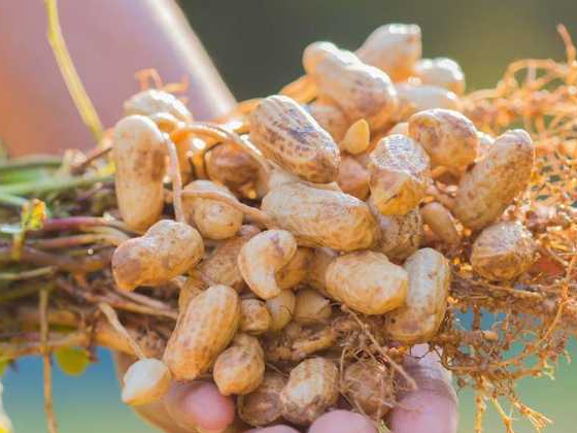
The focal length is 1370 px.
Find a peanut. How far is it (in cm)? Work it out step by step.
Pixel: (320, 217)
Edge pixels: (263, 198), (376, 234)
Size in pixels = sqrt((376 - 263)**2 + (234 - 198)**2) = 119 px
Actual size ~ 3.5 cm
Depth = focal length * actual size / size in pixels = 1370 * 3.5 / 119 = 40.3 cm
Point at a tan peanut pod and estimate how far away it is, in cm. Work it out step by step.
Pixel: (139, 171)
Edge pixels: (136, 115), (141, 230)
Size in pixels = sqrt((141 - 136)**2 + (230 - 115)**2) = 115 px
Actual size ~ 3.6 cm
Depth = focal length * actual size / size in pixels = 1370 * 3.6 / 115 = 42.9 cm
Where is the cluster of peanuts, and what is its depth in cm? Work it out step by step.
Pixel: (313, 225)
Edge pixels: (125, 376), (523, 132)
Size in pixels = sqrt((523 - 125)**2 + (376 - 132)**2) = 467 px
Actual size ~ 14.3 cm
Depth = focal length * actual size / size in pixels = 1370 * 14.3 / 467 = 42.0 cm
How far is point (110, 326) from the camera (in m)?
0.470
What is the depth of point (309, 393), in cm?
40.1
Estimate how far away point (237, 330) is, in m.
0.412
